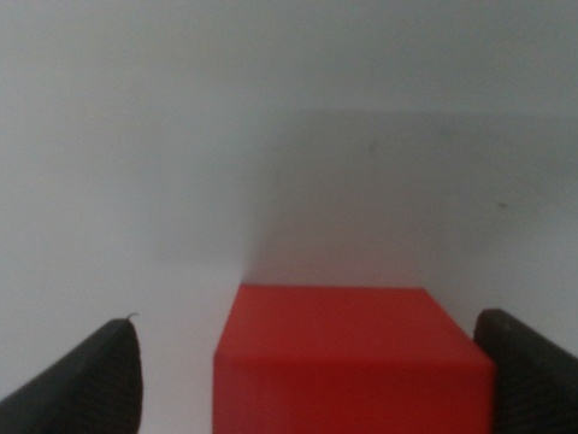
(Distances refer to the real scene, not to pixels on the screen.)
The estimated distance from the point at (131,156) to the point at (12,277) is two inches.
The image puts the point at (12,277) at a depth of six inches.
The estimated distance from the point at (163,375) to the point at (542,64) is five inches.
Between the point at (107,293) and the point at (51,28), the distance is three inches.
